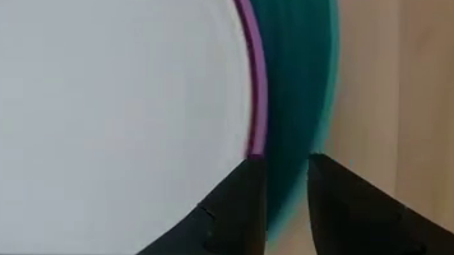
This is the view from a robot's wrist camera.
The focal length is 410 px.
tcp to the white plate at (56, 91) along the approach axis, how far
(in millimeters) Answer in JSON.
=> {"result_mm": 88}
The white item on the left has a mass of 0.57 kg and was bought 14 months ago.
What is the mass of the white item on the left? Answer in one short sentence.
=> The white item has a mass of 0.57 kg.
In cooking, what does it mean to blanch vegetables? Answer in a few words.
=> Boil briefly, then cool quickly
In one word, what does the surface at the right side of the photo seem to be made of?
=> Wood
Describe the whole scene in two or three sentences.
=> A large white item with a curved edge fills the left side of the view, with a purple band and a wider teal area beside it. They appear to rest on a light brown wooden surface. Two dark gripper fingers reach in from the bottom.
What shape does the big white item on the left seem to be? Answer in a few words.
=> Round, with a curved edge
